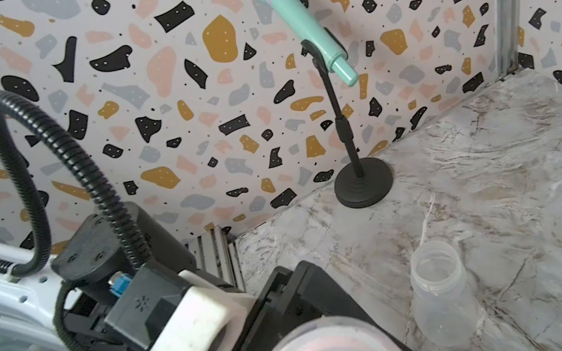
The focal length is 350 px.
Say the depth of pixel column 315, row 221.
The distance from the camera to pixel column 315, row 221 comes out to 658 mm.

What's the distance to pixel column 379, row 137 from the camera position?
The distance between the lens and pixel column 379, row 137 is 768 mm.

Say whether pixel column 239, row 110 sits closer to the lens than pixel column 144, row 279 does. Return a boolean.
False

